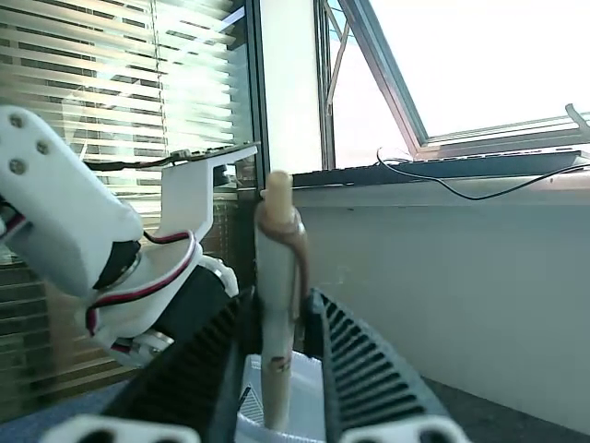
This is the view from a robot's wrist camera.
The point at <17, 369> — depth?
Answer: 22.9 inches.
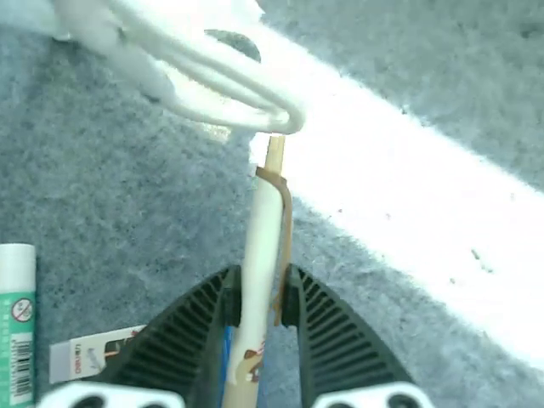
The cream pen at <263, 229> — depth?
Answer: 4.8 inches.
